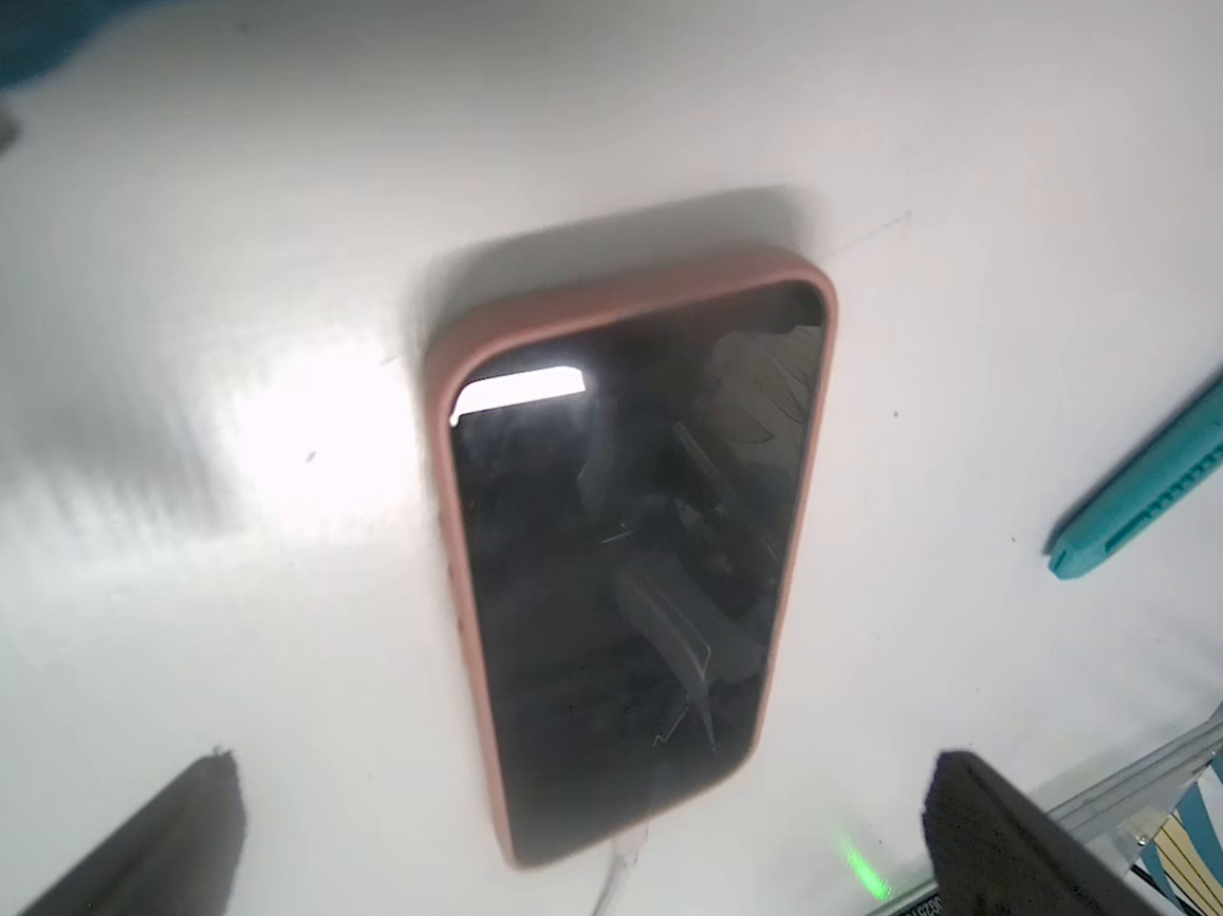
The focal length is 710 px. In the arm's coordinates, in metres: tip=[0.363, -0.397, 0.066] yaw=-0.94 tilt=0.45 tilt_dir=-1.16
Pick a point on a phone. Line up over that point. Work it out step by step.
Phone: at (623, 562)
Where the gripper would land: (490, 576)
Error right in the image ≈ 0.025 m
Error up in the image ≈ -0.006 m
Image right, in the arm's axes = (cos(yaw), sin(yaw)) = (cos(-0.94), sin(-0.94)) = (0.590, -0.808)
Image up, in the arm's axes = (-sin(yaw), cos(yaw)) = (0.808, 0.590)
Move = error right × image right + error up × image up = 0.025 × (0.590, -0.808) + (-0.006) × (0.808, 0.590) = (0.010, -0.024) m
Target = tip + move = (0.363, -0.397) + (0.010, -0.024) = (0.373, -0.421) m
Length of the move = √(0.010² + (-0.024)²) = 0.026 m
Already lined up (within 0.02 m)? 0.026 ≥ 0.02, so no
